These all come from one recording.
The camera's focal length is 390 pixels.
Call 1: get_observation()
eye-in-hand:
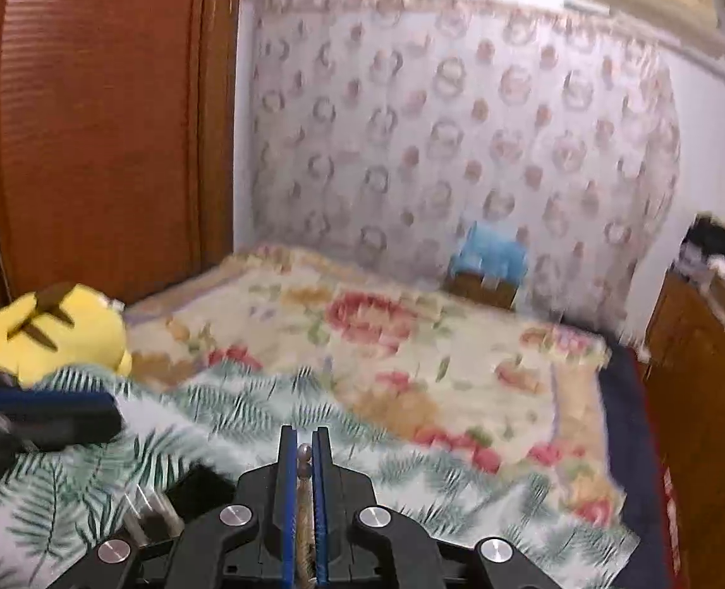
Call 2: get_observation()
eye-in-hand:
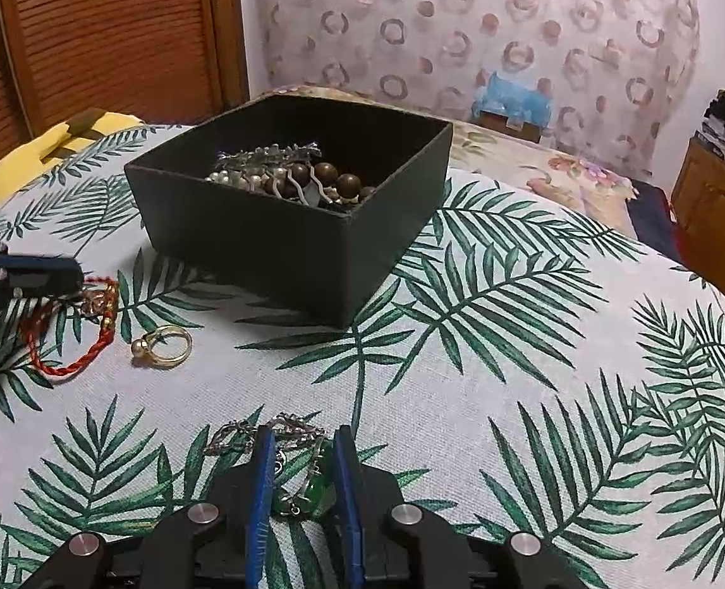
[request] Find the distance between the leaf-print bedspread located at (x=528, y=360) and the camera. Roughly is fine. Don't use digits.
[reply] One hundred fifty-seven millimetres.
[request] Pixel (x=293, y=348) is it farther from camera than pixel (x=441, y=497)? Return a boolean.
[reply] True
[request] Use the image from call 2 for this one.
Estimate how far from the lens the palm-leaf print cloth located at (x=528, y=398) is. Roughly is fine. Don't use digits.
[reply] One hundred forty-three millimetres.
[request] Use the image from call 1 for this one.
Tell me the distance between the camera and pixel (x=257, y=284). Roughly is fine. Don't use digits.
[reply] One thousand one hundred ninety-nine millimetres.
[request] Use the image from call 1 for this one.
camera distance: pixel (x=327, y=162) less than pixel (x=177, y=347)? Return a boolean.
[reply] False
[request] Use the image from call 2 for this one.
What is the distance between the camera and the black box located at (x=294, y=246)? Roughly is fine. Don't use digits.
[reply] One hundred forty-one millimetres.
